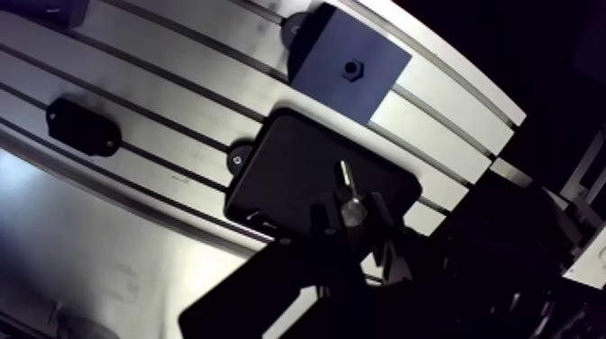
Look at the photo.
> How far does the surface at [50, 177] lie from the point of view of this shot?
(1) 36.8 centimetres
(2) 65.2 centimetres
1
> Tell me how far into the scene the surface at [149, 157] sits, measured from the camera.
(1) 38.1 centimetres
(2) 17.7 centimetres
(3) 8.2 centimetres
1
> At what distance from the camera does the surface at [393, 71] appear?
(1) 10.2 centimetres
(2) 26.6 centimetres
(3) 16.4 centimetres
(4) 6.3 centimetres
2
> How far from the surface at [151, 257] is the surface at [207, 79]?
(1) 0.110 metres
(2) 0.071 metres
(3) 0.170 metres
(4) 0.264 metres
4
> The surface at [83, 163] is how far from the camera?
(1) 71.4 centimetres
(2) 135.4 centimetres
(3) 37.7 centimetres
3
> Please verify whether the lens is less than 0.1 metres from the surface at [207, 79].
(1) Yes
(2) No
2
